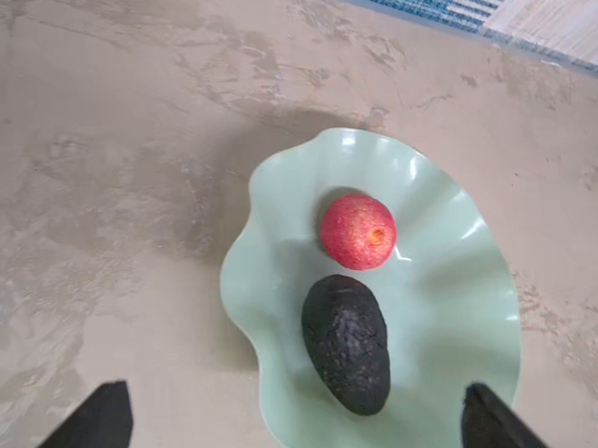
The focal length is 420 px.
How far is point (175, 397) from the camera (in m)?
0.269
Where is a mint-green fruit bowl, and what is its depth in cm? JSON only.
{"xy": [440, 286], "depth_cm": 35.5}
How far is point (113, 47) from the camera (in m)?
0.362
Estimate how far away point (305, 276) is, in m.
0.332
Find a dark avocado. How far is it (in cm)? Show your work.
Location: (343, 320)
Endpoints: (311, 359), (386, 332)
Size in pixels = √((386 - 311)² + (359 - 332)²) = 80 px
Physical size ≈ 5.1 cm
Distance from the camera = focal length · physical size / size in pixels = 420 · 5.1 / 80 = 26.8 cm
